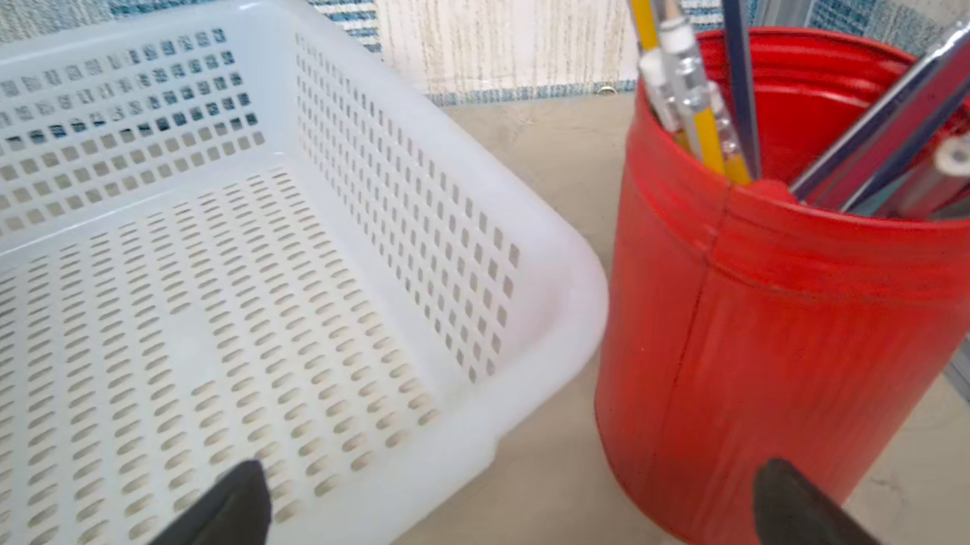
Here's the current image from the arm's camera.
Along where the gripper points, the separation between its tips and the red pencil pot at (780, 342) is 0.043 m.
Horizontally, the red pencil pot at (780, 342) is offset from the gripper to the right.
